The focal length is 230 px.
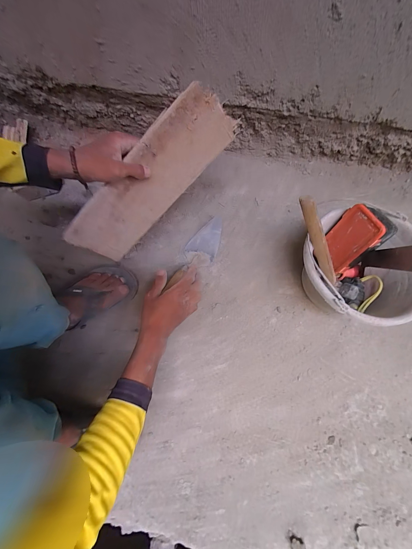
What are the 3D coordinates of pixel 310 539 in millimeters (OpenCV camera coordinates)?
(203, 512, 422)

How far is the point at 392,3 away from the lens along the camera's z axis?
0.336 meters

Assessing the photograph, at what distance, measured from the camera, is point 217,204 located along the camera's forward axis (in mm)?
642

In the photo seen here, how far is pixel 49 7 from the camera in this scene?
0.424 metres

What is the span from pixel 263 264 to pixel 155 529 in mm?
597

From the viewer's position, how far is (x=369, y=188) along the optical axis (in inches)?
24.77

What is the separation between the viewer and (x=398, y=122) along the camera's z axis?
1.588 ft

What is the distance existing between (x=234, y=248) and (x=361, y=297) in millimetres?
317

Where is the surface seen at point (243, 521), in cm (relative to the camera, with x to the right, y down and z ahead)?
(7.6, 48.2, 43.6)

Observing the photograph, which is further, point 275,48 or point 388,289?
point 388,289

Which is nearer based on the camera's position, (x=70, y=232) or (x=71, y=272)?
(x=70, y=232)

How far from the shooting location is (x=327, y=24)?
375 millimetres

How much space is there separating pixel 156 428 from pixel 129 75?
0.765 m

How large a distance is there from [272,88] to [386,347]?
0.637 metres

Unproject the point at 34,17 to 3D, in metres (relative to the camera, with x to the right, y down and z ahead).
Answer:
(-0.310, -0.469, 0.444)

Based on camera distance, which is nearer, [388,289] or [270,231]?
[388,289]

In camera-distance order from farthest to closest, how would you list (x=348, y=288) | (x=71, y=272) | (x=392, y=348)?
(x=71, y=272)
(x=392, y=348)
(x=348, y=288)

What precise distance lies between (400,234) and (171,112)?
486mm

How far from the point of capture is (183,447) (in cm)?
48.4

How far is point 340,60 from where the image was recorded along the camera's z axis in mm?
411

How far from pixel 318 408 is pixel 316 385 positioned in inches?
1.79

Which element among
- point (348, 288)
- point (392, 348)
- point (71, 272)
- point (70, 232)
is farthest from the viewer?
point (71, 272)

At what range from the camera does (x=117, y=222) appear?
437 mm
